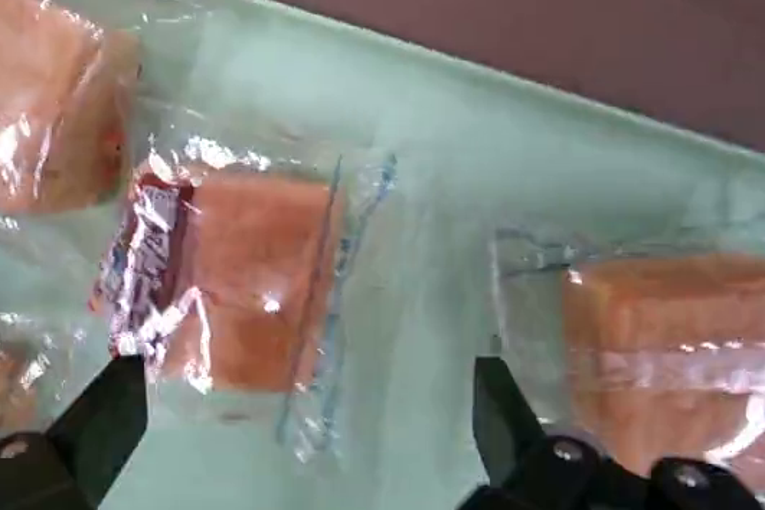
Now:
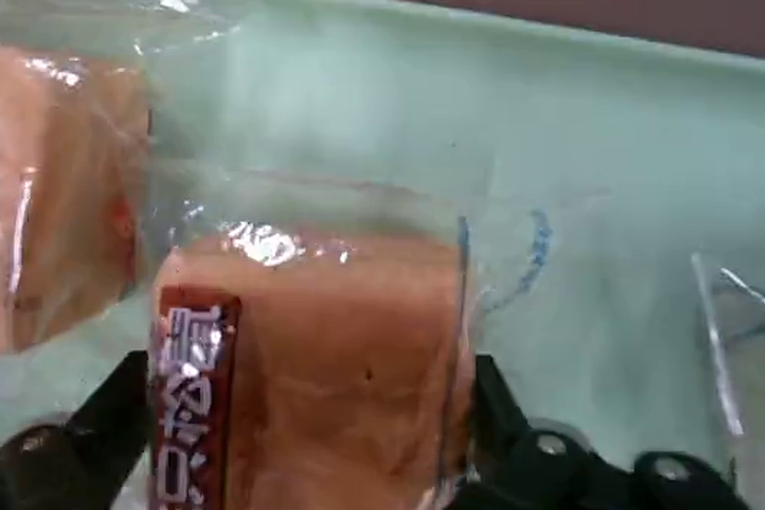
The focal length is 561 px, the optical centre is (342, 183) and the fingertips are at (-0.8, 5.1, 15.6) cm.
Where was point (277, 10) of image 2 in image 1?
[238, 8]
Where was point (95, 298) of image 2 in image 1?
[82, 197]
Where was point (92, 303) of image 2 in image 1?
[80, 199]
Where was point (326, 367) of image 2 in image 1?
[241, 237]
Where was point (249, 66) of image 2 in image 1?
[216, 42]
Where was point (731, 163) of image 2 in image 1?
[525, 150]
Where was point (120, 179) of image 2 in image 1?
[114, 108]
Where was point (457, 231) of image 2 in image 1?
[335, 164]
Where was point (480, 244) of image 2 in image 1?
[350, 174]
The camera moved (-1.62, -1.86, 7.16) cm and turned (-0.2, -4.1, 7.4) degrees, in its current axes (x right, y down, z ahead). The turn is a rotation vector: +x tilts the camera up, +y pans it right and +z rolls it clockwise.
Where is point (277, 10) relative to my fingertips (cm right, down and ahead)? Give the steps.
Match in image 1: (238, 8)
Lens distortion: small
With the camera's turn undone = (238, 8) rotated by (0.2, 4.1, -7.4) degrees = (257, 20)
Disparity in x = 257 - 277 = -20 px
Pixels from centre = 257 - 342 = -85 px
Depth = (focal length · move right - pixels from centre · move ahead) / disparity = (561 · (-1.62) - (-85) · 7.16) / (-20) = (-908.82 - (-608.6)) / (-20) = -300.22 / (-20) = 15.0 cm
Right of the camera = (x - centre x) · depth / focal length = (277 - 342) · 15.0 / 561 = -1.7 cm
Down from the camera = (y - centre y) · depth / focal length = (10 - 183) · 15.0 / 561 = -4.6 cm
From the fingertips = (right, down, depth) - fingertips = (-1.7, -4.6, 15.0) - (-0.8, 5.1, 15.6) = (-0.9, -9.7, -0.6) cm
Between the fingers? no
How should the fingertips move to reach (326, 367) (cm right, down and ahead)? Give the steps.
Match in image 1: (241, 237)
Lens distortion: small
With the camera's turn undone = (241, 237) rotated by (0.2, 4.1, -7.4) degrees = (289, 244)
Disparity in y = 244 - 367 = -123 px
Pixels from centre = 244 - 183 = 61 px
Depth = (focal length · move down - pixels from centre · move ahead) / disparity = (561 · (-1.86) - 61 · 7.16) / (-123) = (-1043.46 - 436.76) / (-123) = -1480.22 / (-123) = 12.0 cm
Right of the camera = (x - centre x) · depth / focal length = (326 - 342) · 12.0 / 561 = -0.3 cm
Down from the camera = (y - centre y) · depth / focal length = (367 - 183) · 12.0 / 561 = 3.9 cm
From the fingertips = (right, down, depth) - fingertips = (-0.3, 3.9, 12.0) - (-0.8, 5.1, 15.6) = (0.5, -1.2, -3.6) cm
Between the fingers? maybe
